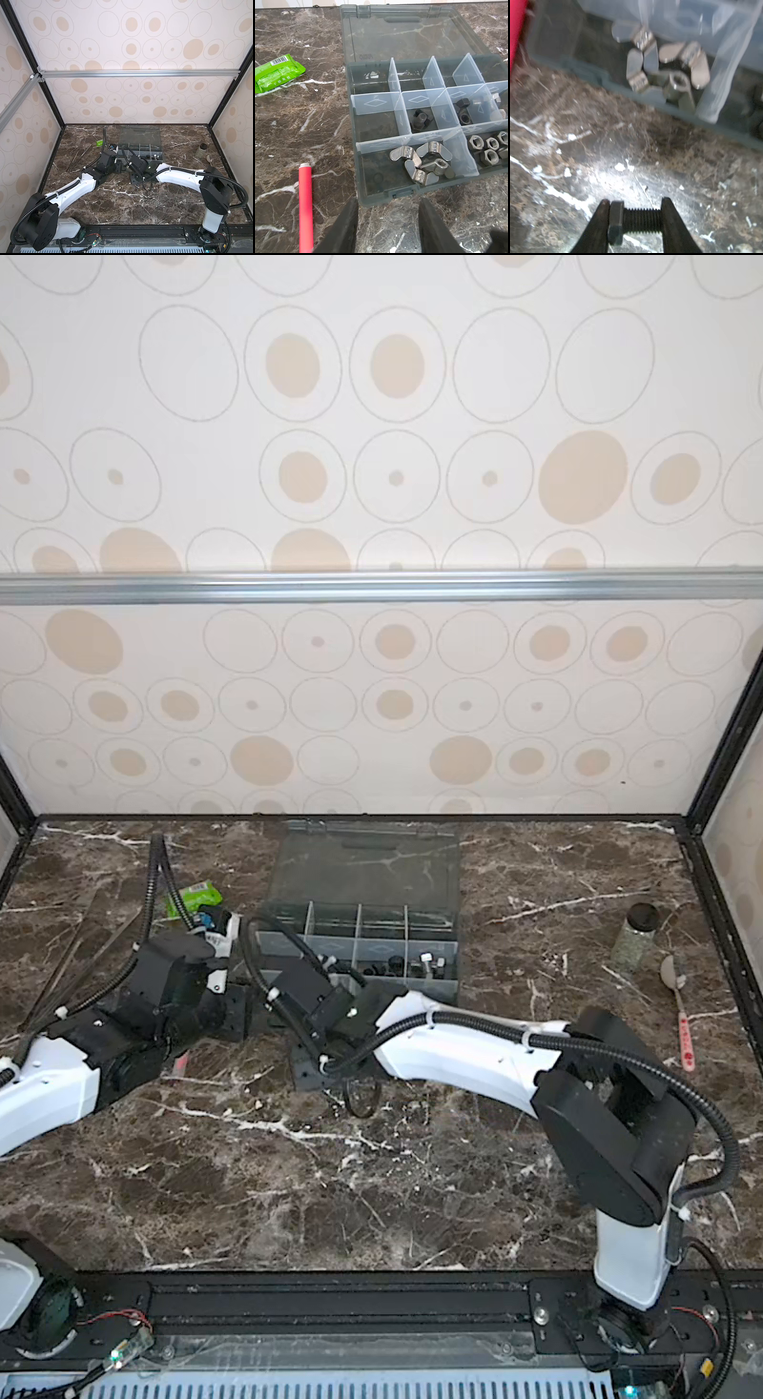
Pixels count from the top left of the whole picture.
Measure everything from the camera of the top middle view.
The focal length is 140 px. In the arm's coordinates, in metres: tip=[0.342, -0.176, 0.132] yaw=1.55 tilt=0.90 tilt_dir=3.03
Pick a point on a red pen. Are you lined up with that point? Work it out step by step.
Red pen: at (305, 208)
Going straight down, the gripper lands at: (379, 203)
Offset right in the picture ~ -0.091 m
Offset up in the picture ~ -0.007 m
Picture right, in the arm's axes = (cos(yaw), sin(yaw)) = (cos(1.55), sin(1.55)) = (0.021, 1.000)
Picture up, in the arm's axes = (-sin(yaw), cos(yaw)) = (-1.000, 0.021)
Move = offset right * picture right + offset up * picture up = -0.091 * (0.021, 1.000) + (-0.007) * (-1.000, 0.021) = (0.005, -0.091) m
New position = tip + move = (0.342, -0.176) + (0.005, -0.091) = (0.347, -0.267) m
Distance to move = sqrt(0.005**2 + (-0.091)**2) = 0.091 m
Lined up (within 0.02 m)? 0.091 >= 0.02, so no
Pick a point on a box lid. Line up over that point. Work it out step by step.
Box lid: at (406, 32)
Going straight down, the gripper lands at: (379, 203)
Offset right in the picture ~ 0.061 m
Offset up in the picture ~ 0.340 m
Picture right, in the arm's axes = (cos(yaw), sin(yaw)) = (cos(1.55), sin(1.55)) = (0.021, 1.000)
Picture up, in the arm's axes = (-sin(yaw), cos(yaw)) = (-1.000, 0.021)
Move = offset right * picture right + offset up * picture up = 0.061 * (0.021, 1.000) + 0.340 * (-1.000, 0.021) = (-0.339, 0.068) m
New position = tip + move = (0.342, -0.176) + (-0.339, 0.068) = (0.003, -0.108) m
Distance to move = sqrt((-0.339)**2 + 0.068**2) = 0.346 m
Lined up before the move (within 0.02 m)? 0.346 >= 0.02, so no
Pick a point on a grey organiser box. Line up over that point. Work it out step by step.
Grey organiser box: at (403, 194)
Going straight down, the gripper lands at: (379, 203)
Offset right in the picture ~ 0.029 m
Offset up in the picture ~ 0.009 m
Picture right, in the arm's axes = (cos(yaw), sin(yaw)) = (cos(1.55), sin(1.55)) = (0.021, 1.000)
Picture up, in the arm's axes = (-sin(yaw), cos(yaw)) = (-1.000, 0.021)
Move = offset right * picture right + offset up * picture up = 0.029 * (0.021, 1.000) + 0.009 * (-1.000, 0.021) = (-0.008, 0.029) m
New position = tip + move = (0.342, -0.176) + (-0.008, 0.029) = (0.334, -0.147) m
Distance to move = sqrt((-0.008)**2 + 0.029**2) = 0.030 m
Lined up before the move (within 0.02 m)? 0.030 >= 0.02, so no
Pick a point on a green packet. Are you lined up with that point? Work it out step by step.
Green packet: at (275, 73)
Going straight down, the gripper lands at: (379, 203)
Offset right in the picture ~ -0.178 m
Offset up in the picture ~ 0.183 m
Picture right, in the arm's axes = (cos(yaw), sin(yaw)) = (cos(1.55), sin(1.55)) = (0.021, 1.000)
Picture up, in the arm's axes = (-sin(yaw), cos(yaw)) = (-1.000, 0.021)
Move = offset right * picture right + offset up * picture up = -0.178 * (0.021, 1.000) + 0.183 * (-1.000, 0.021) = (-0.187, -0.174) m
New position = tip + move = (0.342, -0.176) + (-0.187, -0.174) = (0.155, -0.350) m
Distance to move = sqrt((-0.187)**2 + (-0.174)**2) = 0.255 m
Lined up (within 0.02 m)? 0.255 >= 0.02, so no
